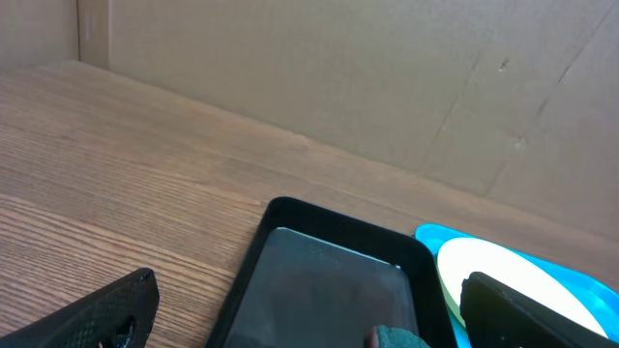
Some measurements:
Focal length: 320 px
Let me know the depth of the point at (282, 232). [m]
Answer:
That's 0.364 m.
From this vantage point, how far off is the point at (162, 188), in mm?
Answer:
I'd say 374 mm.
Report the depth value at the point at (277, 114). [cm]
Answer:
Maybe 62.5 cm.
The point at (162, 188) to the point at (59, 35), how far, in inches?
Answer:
It's about 18.5 in.
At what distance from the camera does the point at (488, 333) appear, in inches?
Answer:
Somewhere near 3.3 in.
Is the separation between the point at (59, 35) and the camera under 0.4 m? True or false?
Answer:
false
